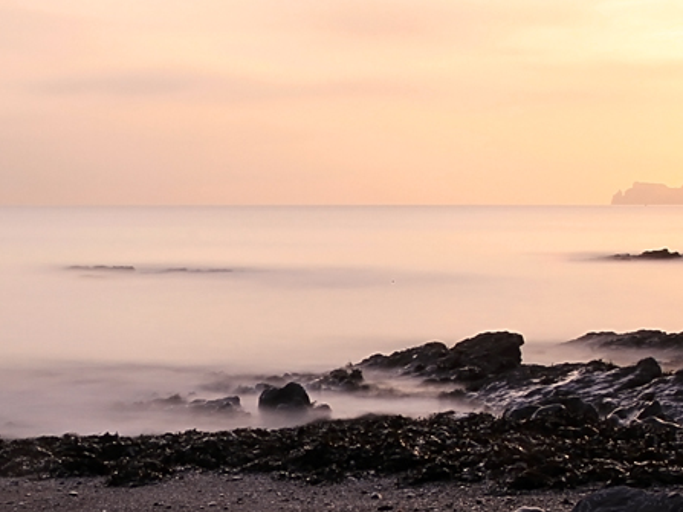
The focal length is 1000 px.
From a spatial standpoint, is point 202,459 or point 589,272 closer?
point 202,459

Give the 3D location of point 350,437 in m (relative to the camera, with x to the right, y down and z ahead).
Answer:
(0.13, 2.50, 13.71)

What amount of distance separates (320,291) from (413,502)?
43.2 m

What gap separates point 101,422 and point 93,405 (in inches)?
95.0

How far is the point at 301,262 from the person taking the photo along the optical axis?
261 ft

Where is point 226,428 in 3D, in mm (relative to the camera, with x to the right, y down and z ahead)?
(-2144, 3237, 18662)

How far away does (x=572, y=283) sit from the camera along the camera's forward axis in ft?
188

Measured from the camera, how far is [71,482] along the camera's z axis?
39.2ft

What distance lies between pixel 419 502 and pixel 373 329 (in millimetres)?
26783

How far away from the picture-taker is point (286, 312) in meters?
43.5

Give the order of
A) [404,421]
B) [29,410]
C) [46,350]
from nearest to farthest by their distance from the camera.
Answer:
[404,421] → [29,410] → [46,350]

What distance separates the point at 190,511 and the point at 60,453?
13.3ft

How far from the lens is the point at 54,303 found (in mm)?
49448

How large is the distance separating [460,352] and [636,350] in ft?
21.0

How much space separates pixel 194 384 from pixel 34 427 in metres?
5.96

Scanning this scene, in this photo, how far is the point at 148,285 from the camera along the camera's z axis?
62.0m

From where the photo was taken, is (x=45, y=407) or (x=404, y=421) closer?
(x=404, y=421)

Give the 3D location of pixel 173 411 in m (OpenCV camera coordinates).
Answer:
(-3.52, 3.27, 20.89)

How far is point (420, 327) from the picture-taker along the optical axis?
37823 mm

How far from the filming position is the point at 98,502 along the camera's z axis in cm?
1081

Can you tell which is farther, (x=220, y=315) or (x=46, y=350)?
(x=220, y=315)

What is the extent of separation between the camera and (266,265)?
255 feet

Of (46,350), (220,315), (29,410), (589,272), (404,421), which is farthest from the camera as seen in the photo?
(589,272)
